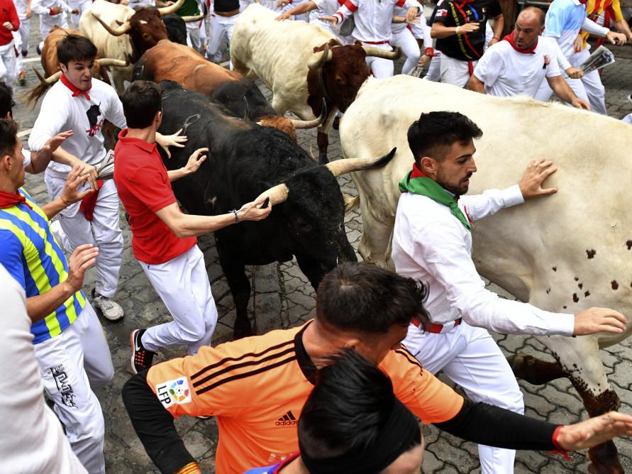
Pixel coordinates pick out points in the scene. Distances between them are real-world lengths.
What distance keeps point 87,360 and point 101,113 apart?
2.46 meters

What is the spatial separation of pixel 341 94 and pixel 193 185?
3080 mm

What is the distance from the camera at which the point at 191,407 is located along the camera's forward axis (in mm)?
2255

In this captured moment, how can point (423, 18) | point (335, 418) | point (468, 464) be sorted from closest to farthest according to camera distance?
point (335, 418), point (468, 464), point (423, 18)

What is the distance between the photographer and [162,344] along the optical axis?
443cm

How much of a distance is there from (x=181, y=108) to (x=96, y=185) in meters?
1.65

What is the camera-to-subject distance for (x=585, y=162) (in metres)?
3.81

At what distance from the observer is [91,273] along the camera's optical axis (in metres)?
6.34

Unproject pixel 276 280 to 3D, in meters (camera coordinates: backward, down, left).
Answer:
(-6.22, 0.45, 0.40)

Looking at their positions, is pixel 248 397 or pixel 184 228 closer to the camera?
pixel 248 397

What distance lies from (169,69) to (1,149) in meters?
4.70

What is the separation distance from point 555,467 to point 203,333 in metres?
2.58

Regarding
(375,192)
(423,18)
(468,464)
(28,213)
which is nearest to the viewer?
(28,213)

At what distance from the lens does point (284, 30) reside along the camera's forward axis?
9.09 meters

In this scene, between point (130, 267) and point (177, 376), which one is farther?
point (130, 267)

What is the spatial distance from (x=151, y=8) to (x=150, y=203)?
615 cm

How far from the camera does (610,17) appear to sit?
9.09m

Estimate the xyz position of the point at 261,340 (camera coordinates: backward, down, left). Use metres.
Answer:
(-2.29, 0.39, 0.21)

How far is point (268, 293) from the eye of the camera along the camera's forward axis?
19.7 ft

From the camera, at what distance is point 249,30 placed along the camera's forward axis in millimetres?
9739

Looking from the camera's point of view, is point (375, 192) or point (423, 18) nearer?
point (375, 192)

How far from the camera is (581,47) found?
8.54 m

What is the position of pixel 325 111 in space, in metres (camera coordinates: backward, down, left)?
(-6.86, -1.42, -0.10)
